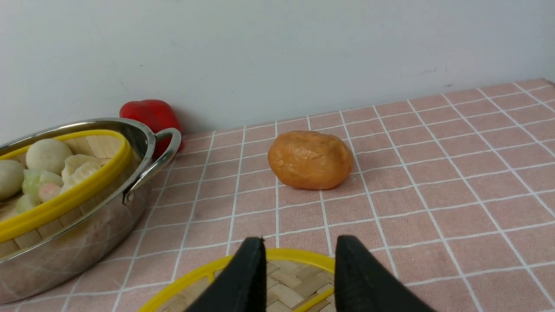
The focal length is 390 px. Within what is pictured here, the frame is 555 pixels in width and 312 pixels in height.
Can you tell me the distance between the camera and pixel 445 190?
1.136 ft

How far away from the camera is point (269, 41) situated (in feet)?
1.58

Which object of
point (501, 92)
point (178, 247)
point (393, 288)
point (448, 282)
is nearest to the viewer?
point (393, 288)

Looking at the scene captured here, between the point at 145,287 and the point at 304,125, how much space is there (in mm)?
273

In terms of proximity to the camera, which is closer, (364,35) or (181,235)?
(181,235)

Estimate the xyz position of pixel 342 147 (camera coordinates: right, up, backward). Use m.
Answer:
(0.059, 0.012, -0.364)

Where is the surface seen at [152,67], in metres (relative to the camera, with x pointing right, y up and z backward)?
(-0.161, 0.118, -0.508)

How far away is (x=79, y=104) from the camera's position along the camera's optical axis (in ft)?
1.78

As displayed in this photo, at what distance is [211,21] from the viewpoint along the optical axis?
0.47m

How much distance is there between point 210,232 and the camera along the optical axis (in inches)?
14.33

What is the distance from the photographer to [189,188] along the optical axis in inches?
17.06

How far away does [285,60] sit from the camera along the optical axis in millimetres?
497

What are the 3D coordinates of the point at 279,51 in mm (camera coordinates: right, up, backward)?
(1, 135, -490)

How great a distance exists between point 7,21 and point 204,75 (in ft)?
0.80

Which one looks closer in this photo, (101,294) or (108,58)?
(101,294)

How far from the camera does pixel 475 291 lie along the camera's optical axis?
0.851 feet

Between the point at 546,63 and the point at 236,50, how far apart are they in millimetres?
386

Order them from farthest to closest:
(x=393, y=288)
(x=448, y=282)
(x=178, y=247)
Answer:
(x=178, y=247) → (x=448, y=282) → (x=393, y=288)

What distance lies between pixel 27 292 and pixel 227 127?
31.1 centimetres

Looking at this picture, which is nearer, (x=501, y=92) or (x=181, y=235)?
(x=181, y=235)

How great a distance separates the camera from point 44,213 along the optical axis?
30.3 centimetres

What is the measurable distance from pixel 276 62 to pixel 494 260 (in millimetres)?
333

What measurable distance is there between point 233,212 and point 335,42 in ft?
0.81
